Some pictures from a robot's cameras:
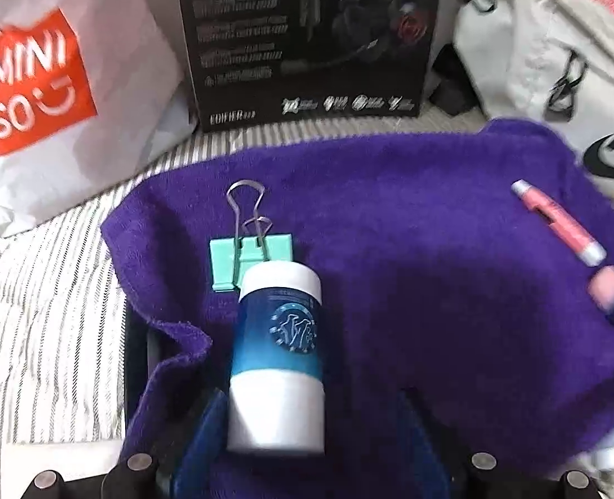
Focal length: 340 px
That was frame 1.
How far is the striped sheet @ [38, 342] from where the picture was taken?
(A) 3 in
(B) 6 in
B
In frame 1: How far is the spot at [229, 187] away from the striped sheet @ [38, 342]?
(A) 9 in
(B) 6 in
B
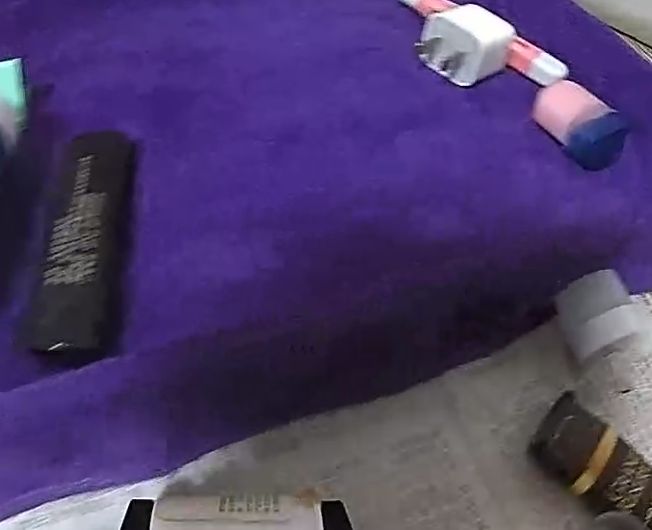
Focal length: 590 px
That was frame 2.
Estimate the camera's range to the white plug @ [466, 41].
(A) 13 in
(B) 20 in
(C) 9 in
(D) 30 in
C
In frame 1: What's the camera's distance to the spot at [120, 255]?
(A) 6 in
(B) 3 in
A
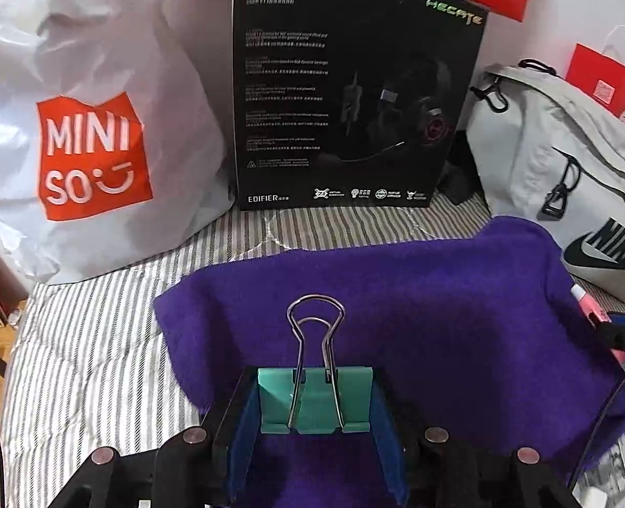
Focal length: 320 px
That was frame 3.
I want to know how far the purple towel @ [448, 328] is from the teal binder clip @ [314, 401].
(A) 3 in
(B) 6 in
B
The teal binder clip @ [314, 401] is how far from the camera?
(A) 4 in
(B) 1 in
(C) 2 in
A
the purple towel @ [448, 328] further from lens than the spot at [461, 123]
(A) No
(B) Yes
A
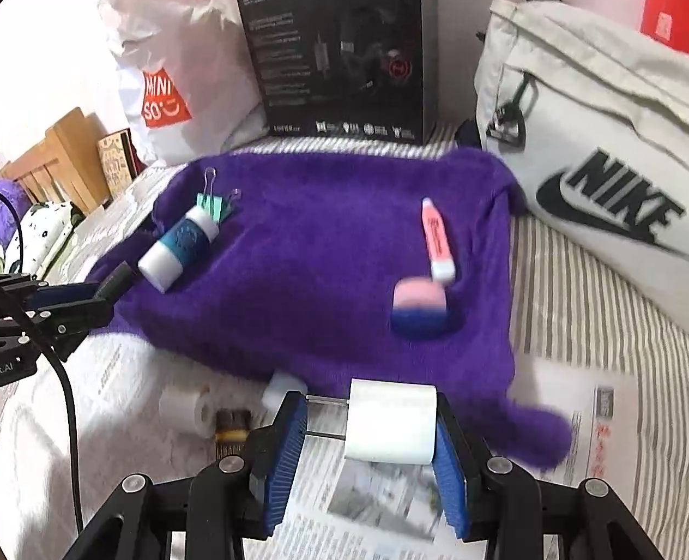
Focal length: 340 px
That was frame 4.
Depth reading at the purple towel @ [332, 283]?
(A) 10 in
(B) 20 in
A
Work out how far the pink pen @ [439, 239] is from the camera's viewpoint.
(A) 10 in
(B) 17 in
A
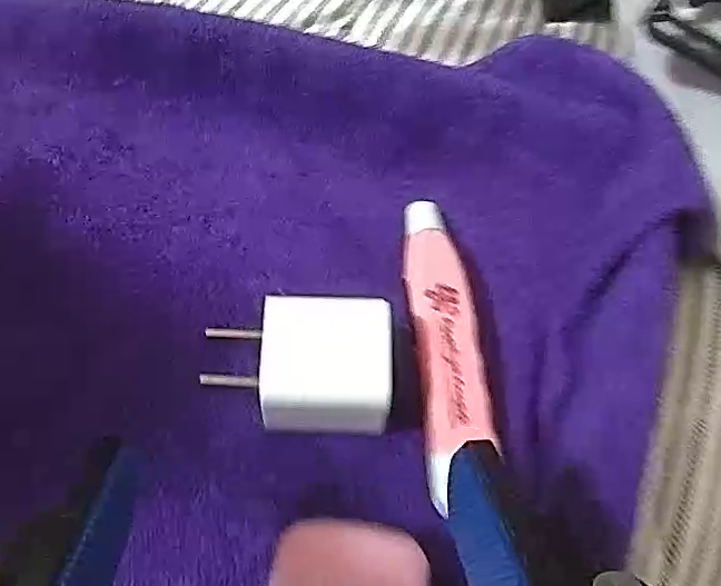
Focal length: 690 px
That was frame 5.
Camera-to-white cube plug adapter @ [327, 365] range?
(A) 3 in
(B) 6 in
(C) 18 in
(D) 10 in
B
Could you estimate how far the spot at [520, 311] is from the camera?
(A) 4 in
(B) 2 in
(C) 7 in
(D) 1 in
C
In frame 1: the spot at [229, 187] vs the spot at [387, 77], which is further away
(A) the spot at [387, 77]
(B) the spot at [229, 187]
A
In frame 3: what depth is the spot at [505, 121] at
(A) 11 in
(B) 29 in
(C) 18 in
A
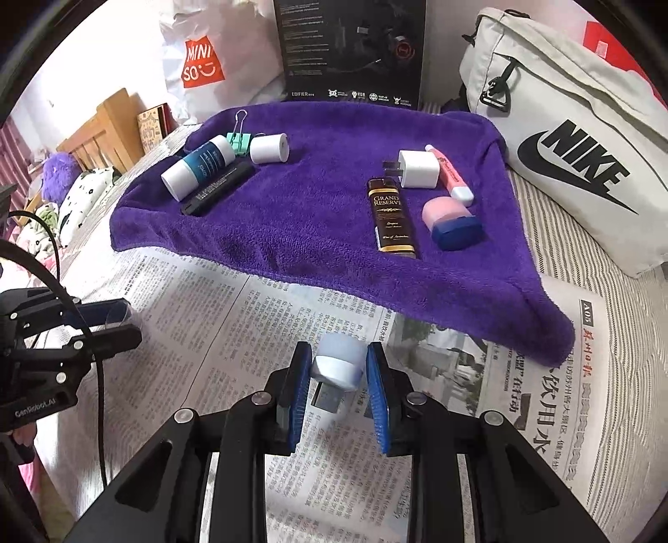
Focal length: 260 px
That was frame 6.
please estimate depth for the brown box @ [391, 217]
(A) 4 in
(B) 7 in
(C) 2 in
B
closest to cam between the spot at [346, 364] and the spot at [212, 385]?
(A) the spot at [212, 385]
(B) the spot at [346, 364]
B
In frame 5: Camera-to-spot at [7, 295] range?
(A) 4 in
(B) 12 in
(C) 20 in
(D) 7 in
D
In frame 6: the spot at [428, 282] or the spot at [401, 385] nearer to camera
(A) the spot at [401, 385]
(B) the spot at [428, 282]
A
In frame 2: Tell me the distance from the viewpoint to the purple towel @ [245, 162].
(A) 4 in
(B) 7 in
B
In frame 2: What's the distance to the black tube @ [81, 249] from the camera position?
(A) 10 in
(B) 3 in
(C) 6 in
C
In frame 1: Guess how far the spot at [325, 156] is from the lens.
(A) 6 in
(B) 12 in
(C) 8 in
C
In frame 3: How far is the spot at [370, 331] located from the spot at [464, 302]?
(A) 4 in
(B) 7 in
A
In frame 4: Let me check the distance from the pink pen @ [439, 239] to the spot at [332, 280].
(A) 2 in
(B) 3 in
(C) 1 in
B
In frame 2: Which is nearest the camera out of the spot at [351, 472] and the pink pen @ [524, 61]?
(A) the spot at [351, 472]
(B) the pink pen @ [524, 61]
A
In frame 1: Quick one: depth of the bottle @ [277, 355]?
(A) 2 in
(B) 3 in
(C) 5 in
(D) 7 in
C
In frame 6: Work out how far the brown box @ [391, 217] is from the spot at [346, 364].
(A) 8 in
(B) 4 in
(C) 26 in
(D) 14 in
B
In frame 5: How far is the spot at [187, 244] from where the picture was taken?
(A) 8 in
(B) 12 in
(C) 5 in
A
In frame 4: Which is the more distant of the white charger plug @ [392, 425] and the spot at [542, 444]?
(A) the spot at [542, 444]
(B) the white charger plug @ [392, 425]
A
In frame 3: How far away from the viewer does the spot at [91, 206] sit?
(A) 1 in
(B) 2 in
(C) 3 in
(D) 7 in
D
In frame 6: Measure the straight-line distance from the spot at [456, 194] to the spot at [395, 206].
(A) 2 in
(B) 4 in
A
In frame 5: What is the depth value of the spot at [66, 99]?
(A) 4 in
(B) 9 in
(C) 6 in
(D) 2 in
B
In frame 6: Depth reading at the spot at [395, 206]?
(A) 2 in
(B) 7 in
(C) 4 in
B
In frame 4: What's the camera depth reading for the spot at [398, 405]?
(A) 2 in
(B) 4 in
B
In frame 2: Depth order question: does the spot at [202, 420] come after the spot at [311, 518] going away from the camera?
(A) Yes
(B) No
A
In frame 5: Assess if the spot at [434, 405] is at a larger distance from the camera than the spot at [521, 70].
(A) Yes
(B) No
B
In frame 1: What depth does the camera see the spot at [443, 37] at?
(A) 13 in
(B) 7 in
A
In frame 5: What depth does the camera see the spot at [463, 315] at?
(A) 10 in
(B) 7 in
B
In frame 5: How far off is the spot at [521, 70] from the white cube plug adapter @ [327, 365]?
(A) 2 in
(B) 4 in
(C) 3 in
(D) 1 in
B
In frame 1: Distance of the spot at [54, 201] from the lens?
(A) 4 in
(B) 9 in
B
